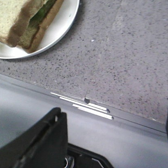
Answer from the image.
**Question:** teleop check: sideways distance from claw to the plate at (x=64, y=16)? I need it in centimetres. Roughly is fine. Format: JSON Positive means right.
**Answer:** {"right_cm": -8}

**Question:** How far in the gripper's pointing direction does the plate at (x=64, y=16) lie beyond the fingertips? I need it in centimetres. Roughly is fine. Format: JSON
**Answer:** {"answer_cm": 21}

